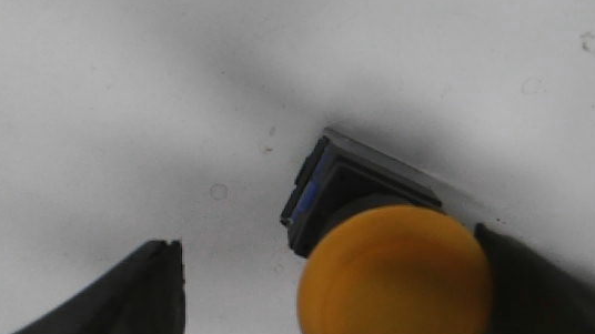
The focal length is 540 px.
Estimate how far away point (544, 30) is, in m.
0.173
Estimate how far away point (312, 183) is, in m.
0.151
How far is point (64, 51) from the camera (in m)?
0.161
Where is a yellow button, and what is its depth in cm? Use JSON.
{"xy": [394, 300], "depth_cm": 10.4}
